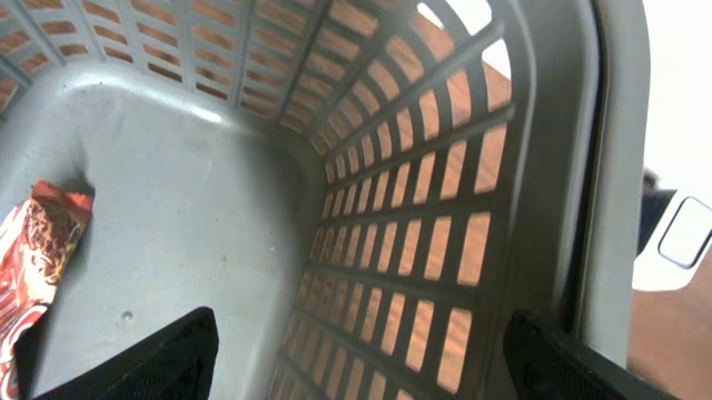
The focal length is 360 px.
(1) am i right that point column 175, row 315 is further from camera than point column 633, row 150
Solution: yes
(2) Between point column 277, row 102 and point column 668, row 261, what's closest to the camera?
Solution: point column 277, row 102
(3) Check whether point column 70, row 276 lies at a greater depth than point column 86, row 29.
Solution: yes
